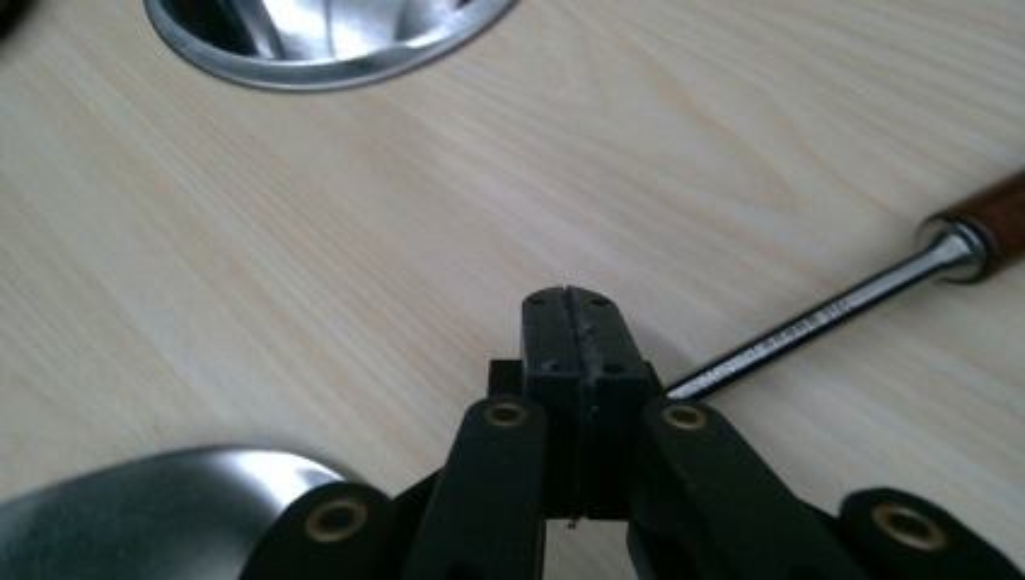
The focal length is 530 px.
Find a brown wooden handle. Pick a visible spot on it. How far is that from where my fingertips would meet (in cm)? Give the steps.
Where the fingertips would meet: pixel (553, 320), depth ≈ 11.2 cm
Brown wooden handle: pixel (992, 211), depth ≈ 11.5 cm
Forward = object depth - fingertip depth = 11.5 - 11.2 = 0.3 cm
Right of the fingertips ≈ 9.7 cm
Down from the fingertips ≈ -2.4 cm
Distance = sqrt(forward^2 + right^2 + down^2) = sqrt(0.3^2 + 9.7^2 + (-2.4)^2) = 10.0 cm
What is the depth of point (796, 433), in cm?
11.3
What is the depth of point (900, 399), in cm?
11.4
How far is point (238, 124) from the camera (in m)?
0.162
